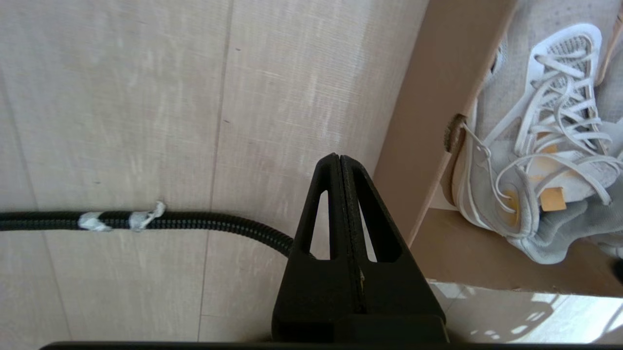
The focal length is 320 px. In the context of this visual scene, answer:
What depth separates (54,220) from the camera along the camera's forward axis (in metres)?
0.386

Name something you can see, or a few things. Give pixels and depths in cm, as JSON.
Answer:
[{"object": "box wall", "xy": [428, 96], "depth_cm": 26.7}]

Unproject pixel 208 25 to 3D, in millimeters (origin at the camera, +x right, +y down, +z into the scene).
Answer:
(-93, -144, 295)

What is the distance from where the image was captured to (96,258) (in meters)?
0.446

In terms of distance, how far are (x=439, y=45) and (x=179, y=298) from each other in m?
0.497

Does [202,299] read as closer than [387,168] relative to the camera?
No

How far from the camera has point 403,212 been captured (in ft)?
0.881

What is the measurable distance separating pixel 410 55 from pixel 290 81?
125mm

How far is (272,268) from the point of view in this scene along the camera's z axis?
0.475 meters

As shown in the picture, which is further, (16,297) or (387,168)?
(16,297)

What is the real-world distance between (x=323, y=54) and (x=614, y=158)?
0.275 metres

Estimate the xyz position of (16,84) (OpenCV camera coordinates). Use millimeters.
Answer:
(-290, -94, 314)

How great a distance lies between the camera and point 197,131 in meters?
0.349

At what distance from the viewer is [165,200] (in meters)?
0.397

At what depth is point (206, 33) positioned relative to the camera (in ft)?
0.978

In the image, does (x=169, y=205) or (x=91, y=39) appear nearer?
(x=91, y=39)

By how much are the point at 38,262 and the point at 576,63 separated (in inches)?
26.30

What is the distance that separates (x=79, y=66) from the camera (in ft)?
1.008
